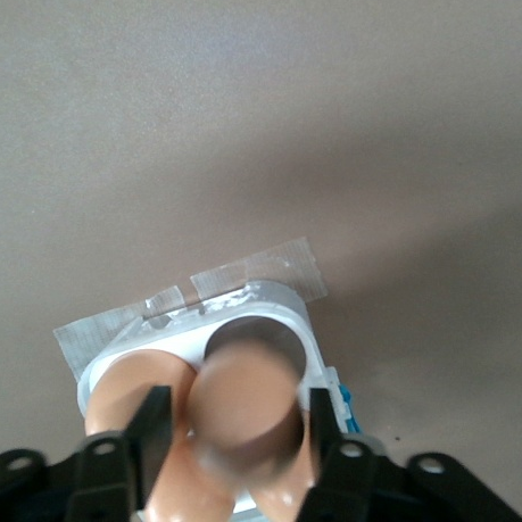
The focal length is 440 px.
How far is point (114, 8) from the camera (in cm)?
17.7
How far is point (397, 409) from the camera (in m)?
0.22
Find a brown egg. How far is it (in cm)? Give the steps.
Position in the image: (243, 413)
Endpoints: (239, 343), (249, 482)
Size in pixels = √((249 − 239)² + (482 − 343)²) = 139 px
True size ≈ 4.8 cm
Depth = focal length × true size ÷ size in pixels = 440 × 4.8 ÷ 139 = 15.2 cm
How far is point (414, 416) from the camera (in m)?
0.22
